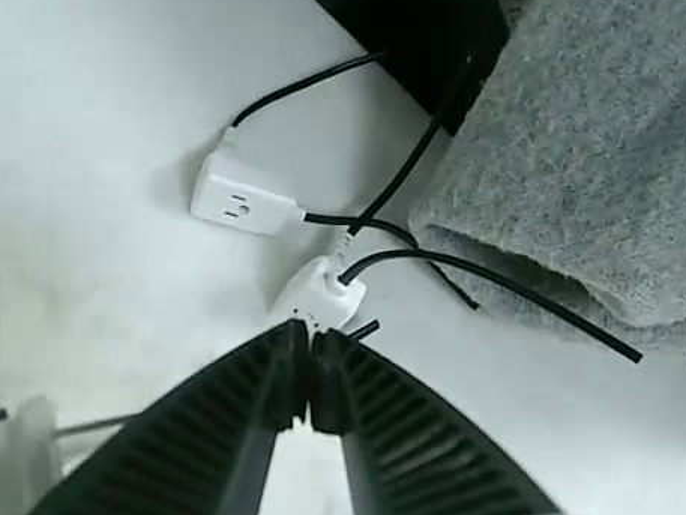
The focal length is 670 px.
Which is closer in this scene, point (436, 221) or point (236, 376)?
point (236, 376)

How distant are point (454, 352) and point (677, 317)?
0.398ft

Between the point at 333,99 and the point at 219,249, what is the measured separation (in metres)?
0.146

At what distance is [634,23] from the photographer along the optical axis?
276 millimetres

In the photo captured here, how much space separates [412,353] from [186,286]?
12.4 centimetres

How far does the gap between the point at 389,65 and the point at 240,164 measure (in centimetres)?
17.3

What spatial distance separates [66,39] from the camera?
1.203ft

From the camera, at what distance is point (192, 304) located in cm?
32.2

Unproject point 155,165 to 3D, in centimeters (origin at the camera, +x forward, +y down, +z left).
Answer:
(35.1, -4.7, 9.7)

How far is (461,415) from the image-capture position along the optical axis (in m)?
0.104

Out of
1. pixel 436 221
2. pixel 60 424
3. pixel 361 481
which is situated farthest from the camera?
pixel 436 221

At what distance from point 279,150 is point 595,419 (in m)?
0.241

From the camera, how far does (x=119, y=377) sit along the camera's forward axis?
291 millimetres

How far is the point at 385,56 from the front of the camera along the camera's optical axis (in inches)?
18.21

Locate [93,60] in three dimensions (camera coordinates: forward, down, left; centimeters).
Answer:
(36.7, -10.7, 13.5)

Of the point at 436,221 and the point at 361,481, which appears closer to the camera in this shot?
the point at 361,481

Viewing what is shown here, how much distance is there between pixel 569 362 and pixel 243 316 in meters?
0.205

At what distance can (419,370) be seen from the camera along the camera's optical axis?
36.0cm

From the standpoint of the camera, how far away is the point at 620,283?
28.1cm

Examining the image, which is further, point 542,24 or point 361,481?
point 542,24

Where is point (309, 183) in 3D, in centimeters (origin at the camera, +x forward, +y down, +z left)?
(39.1, -4.3, 1.9)

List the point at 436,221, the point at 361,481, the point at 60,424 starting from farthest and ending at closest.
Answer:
the point at 436,221 > the point at 60,424 > the point at 361,481

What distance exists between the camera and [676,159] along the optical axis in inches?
10.42
